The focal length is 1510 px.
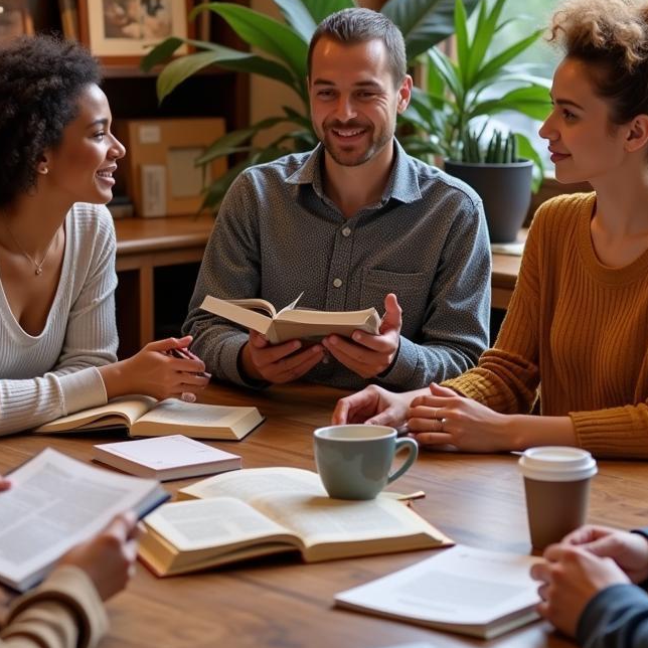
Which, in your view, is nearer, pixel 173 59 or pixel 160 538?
pixel 160 538

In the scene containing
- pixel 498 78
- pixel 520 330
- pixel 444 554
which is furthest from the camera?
pixel 498 78

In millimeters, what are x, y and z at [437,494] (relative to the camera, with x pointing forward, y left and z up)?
(1883, -140, -210)

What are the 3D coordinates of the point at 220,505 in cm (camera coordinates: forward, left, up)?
(176, 12, -21)

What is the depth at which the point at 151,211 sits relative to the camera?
4254mm

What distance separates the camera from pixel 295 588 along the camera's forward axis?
1582 mm

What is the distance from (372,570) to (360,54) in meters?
1.29

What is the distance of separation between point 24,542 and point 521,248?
2209 mm

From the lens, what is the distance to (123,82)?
4419 mm

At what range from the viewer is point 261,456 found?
206 centimetres

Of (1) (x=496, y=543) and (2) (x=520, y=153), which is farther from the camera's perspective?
(2) (x=520, y=153)

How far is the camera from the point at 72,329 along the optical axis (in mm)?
2465

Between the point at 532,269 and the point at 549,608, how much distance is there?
3.13 ft

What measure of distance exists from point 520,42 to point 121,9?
126 cm

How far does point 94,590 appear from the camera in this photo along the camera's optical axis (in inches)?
56.8

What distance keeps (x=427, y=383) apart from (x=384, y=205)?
379 mm

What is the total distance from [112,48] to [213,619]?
9.68ft

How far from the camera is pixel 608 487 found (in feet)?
6.21

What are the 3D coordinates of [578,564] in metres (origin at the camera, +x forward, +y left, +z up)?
(1.47, -0.25, -0.23)

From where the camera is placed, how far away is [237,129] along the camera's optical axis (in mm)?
4420

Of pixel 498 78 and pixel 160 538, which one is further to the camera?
pixel 498 78

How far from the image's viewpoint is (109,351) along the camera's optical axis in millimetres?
2488

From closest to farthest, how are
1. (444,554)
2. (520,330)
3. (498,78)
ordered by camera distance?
(444,554) < (520,330) < (498,78)
